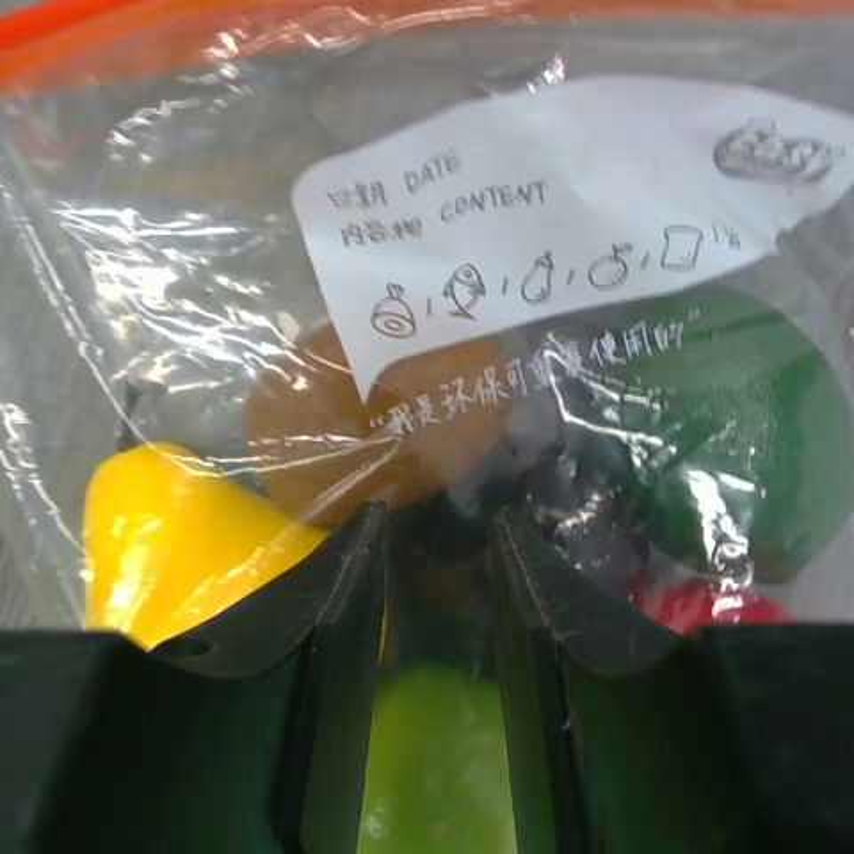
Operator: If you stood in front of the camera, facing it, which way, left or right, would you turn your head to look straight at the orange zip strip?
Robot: Right
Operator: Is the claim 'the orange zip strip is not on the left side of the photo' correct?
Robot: No
